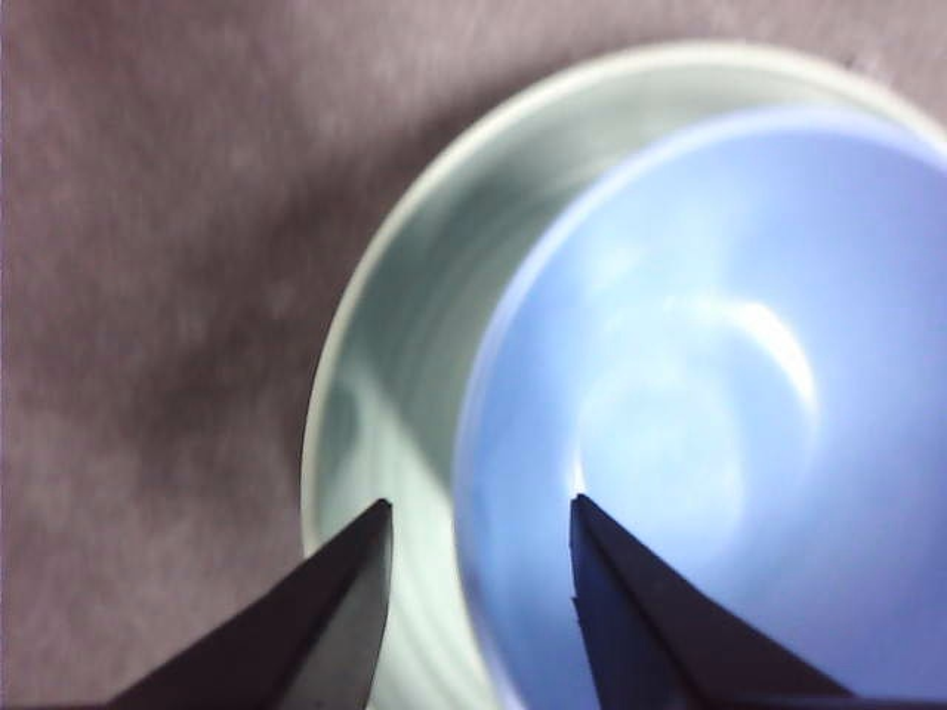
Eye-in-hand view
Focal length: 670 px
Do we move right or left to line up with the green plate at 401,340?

left

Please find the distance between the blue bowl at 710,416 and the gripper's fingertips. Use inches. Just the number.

3.1

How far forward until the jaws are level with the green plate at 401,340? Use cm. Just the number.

4.0

